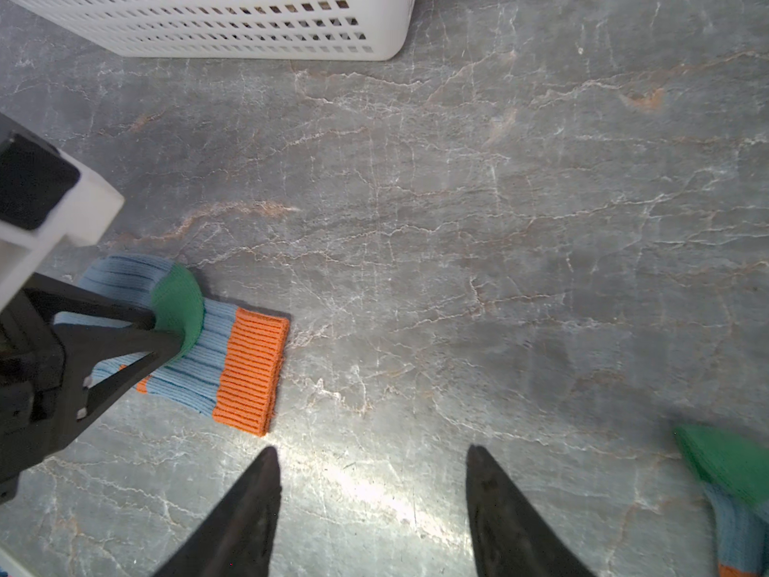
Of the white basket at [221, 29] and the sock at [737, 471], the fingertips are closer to the sock.
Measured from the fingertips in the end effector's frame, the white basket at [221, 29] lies 10.3 cm left, 13.2 cm up and 20.4 cm forward.
